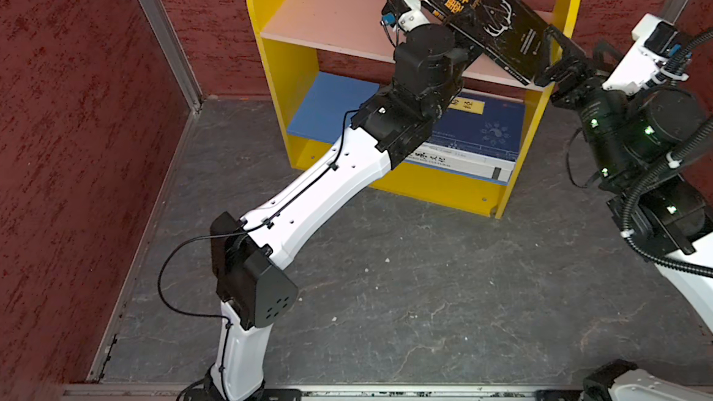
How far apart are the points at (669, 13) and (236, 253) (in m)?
1.084
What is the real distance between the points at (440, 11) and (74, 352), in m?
0.868
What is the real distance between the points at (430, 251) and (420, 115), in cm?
47.6
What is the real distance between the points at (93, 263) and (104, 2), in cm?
51.6
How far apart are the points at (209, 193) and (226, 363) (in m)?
0.524
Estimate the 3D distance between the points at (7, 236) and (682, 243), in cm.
88.2
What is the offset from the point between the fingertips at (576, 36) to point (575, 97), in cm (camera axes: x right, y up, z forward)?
-2.4, -8.7, -5.2
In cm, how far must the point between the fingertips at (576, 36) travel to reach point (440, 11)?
19.7
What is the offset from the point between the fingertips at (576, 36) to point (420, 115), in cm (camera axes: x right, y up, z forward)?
-21.2, -10.8, -3.2
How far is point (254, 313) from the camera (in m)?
0.497
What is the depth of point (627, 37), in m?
1.131
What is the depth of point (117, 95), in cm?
93.3
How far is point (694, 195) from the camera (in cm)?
47.2
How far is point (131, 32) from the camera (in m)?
0.981
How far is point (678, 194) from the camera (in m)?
0.472
